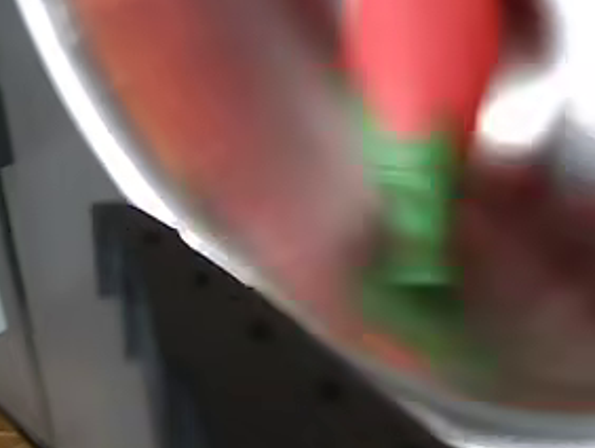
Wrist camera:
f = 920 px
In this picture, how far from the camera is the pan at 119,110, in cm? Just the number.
24.2
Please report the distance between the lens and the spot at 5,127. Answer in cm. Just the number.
46.9
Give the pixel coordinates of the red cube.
No red cube visible.
